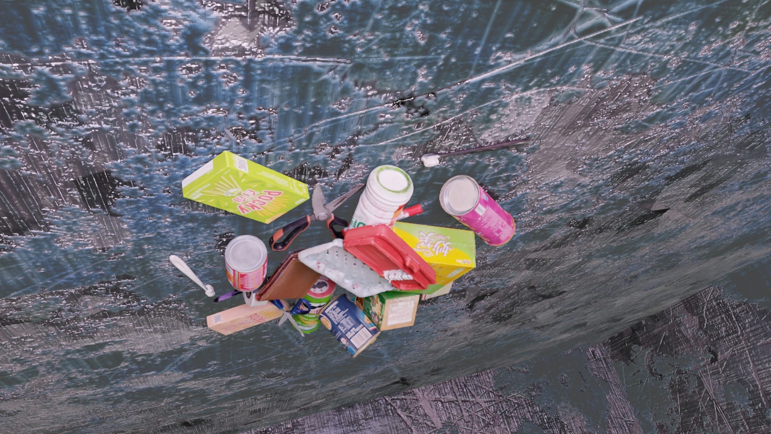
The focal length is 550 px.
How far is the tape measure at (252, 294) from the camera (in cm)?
100.9
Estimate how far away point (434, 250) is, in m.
0.98
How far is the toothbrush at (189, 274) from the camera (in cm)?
95.4
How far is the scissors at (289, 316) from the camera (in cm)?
111.0
